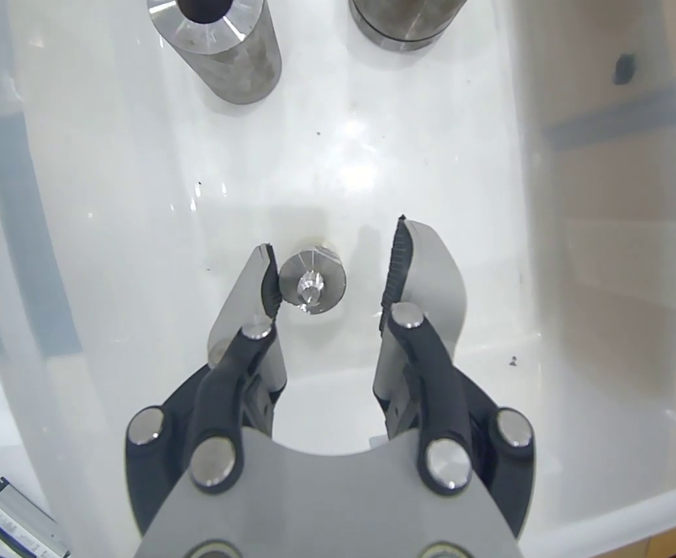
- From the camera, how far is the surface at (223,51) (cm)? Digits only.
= 9.3
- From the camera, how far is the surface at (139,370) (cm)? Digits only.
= 17.0
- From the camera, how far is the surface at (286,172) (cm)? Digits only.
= 14.8
